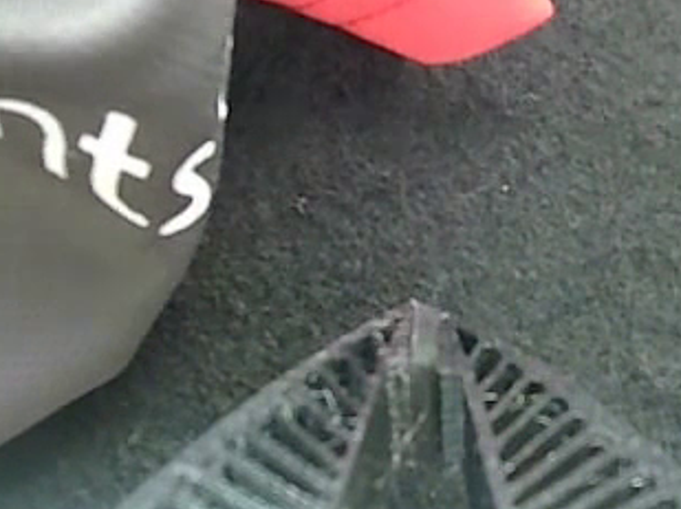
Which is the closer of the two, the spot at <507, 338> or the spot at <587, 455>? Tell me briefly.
It looks like the spot at <587, 455> is nearer.

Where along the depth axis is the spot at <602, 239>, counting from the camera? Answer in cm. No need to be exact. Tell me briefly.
13 centimeters from the camera.

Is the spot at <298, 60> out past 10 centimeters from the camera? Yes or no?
yes

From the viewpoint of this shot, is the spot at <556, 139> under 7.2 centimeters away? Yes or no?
no

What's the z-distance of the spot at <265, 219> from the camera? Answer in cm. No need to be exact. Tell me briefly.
Looks like 14 centimeters.

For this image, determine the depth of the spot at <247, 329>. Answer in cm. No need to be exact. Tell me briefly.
14 centimeters or so.

